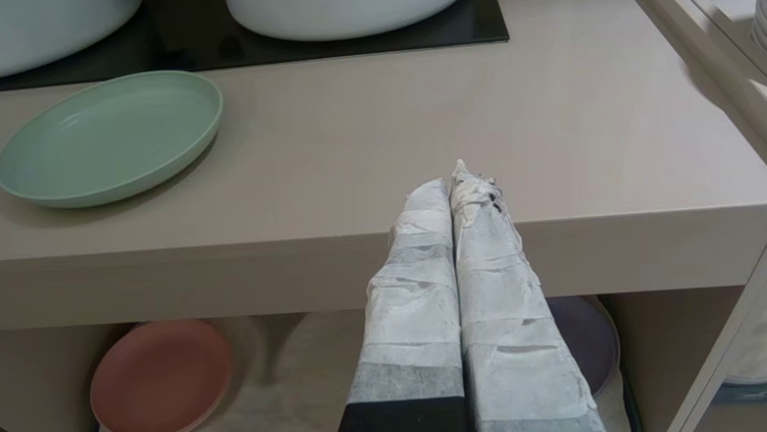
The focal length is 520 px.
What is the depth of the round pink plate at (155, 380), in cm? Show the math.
Real size ~ 19.7 cm
Opposite edges: (91, 385), (232, 376)
Size in pixels = sqrt((232 - 91)**2 + (385 - 376)**2) = 141 px
Depth = focal length * real size / size in pixels = 520 * 19.7 / 141 = 72.7 cm
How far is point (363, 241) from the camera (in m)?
0.358
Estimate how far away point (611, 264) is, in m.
0.381
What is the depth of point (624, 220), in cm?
34.8
